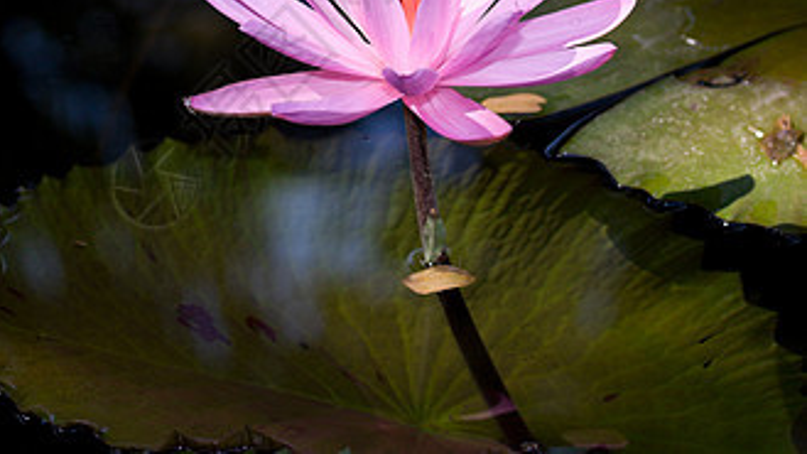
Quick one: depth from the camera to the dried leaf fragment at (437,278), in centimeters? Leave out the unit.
50.5
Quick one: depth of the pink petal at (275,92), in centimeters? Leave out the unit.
48.4
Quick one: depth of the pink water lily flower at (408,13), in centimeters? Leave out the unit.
48.4
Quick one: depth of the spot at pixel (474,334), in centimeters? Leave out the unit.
49.6
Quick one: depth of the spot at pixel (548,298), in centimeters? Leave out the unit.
50.2
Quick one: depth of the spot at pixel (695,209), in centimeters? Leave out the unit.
54.2
